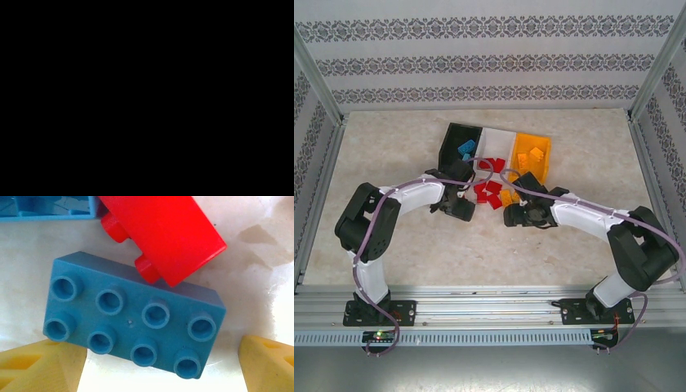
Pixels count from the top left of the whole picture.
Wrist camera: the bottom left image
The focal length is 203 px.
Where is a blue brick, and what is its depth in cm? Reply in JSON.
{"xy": [134, 320], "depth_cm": 7.1}
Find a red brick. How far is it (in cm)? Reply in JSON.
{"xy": [160, 222], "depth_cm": 5.3}
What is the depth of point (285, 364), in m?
0.064
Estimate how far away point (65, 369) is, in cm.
7.5
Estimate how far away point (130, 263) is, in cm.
8.8
